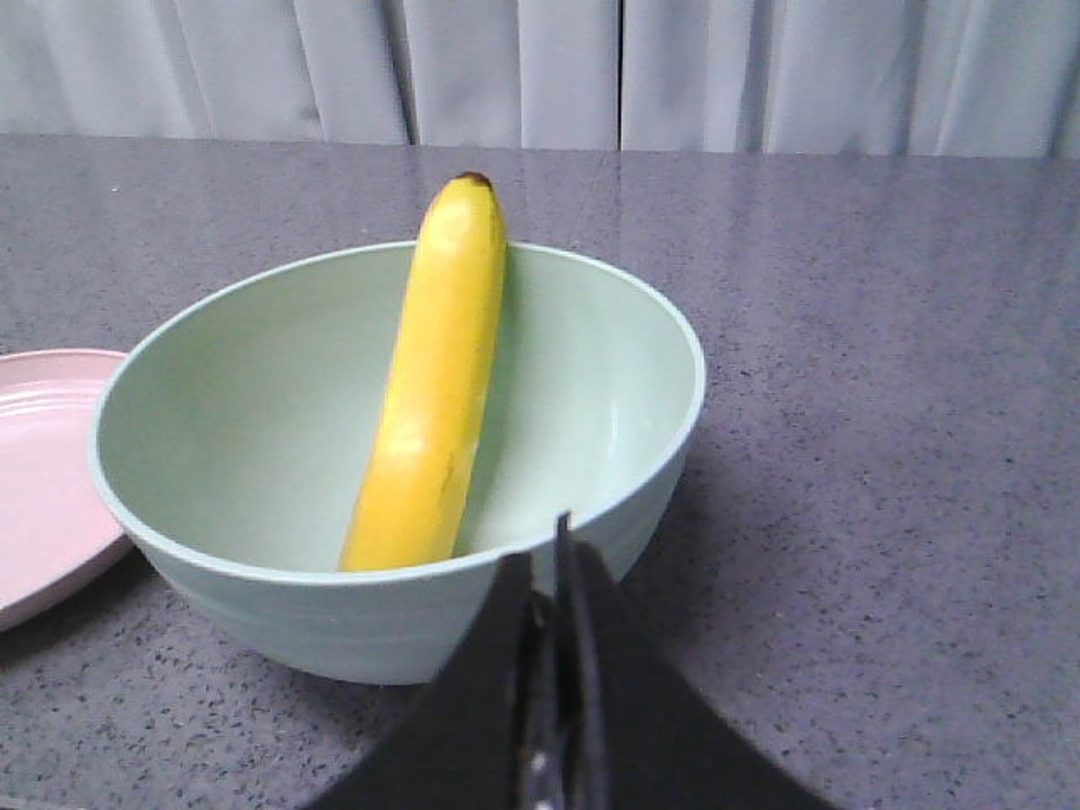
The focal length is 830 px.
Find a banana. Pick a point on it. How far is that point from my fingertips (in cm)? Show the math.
Where the fingertips would meet: at (555, 613), depth ≈ 11.7 cm
Banana: at (436, 388), depth ≈ 31.5 cm
Ahead = object depth - fingertip depth = 31.5 - 11.7 = 19.8 cm
Right of the fingertips ≈ -4.0 cm
Down from the fingertips ≈ -3.1 cm
Total distance = √(ahead² + right² + down²) = √(19.8² + (-4.0)² + (-3.1)²) = 20.4 cm
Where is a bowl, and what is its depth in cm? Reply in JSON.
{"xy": [255, 424], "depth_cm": 33.6}
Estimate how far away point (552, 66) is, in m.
0.718
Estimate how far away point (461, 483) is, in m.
0.316
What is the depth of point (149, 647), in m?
0.308
